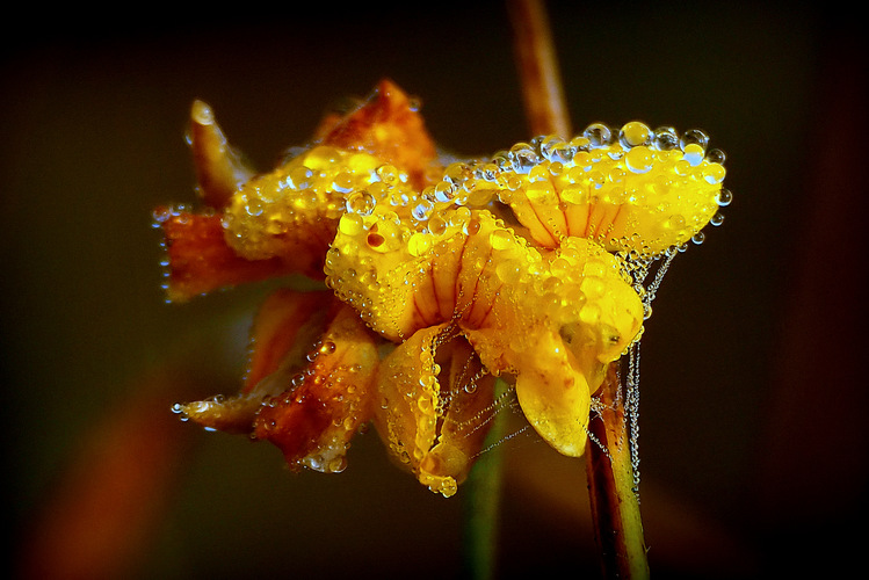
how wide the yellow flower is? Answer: 24 mm
